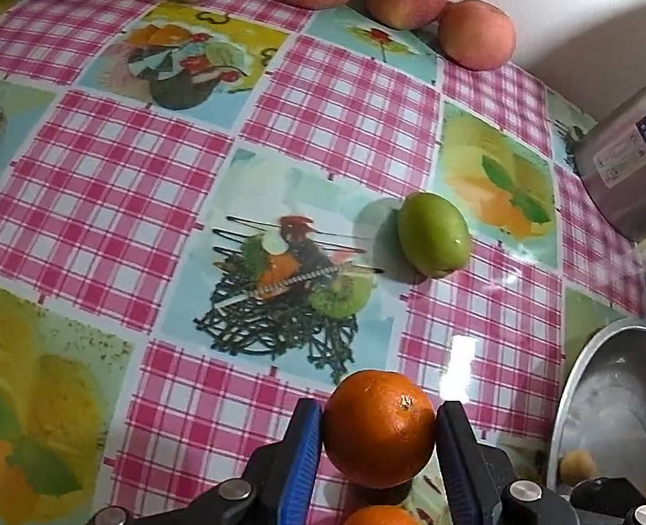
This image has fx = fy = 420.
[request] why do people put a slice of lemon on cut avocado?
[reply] the acid in the lemon juice slows down the browning.
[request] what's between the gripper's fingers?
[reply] there's an orange between the gripper's fingers.
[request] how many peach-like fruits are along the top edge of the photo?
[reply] there are three of them along the top edge.
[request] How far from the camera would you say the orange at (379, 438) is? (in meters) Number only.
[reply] 0.105
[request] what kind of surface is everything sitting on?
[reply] it's a surface covered with a pink and white checked cloth that has food pictures printed on it.
